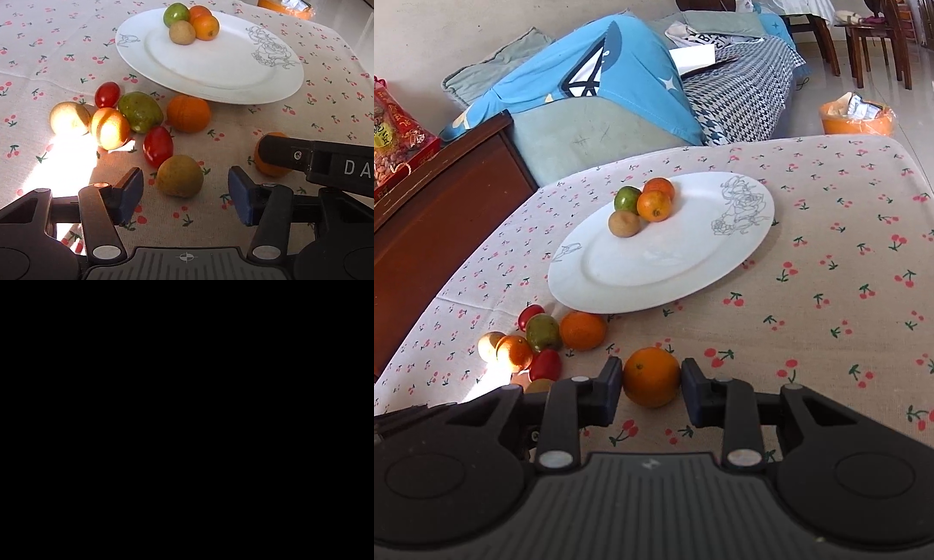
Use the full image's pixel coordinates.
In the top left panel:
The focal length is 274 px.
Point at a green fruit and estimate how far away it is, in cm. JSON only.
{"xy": [141, 111], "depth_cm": 19.4}
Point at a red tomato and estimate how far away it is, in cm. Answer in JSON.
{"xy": [158, 146], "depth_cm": 18.1}
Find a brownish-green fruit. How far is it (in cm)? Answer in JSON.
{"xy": [181, 176], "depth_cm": 16.1}
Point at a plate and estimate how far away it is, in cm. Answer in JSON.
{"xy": [290, 85], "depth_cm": 25.5}
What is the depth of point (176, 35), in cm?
29.2
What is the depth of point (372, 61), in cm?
142.3
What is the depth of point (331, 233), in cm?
6.3
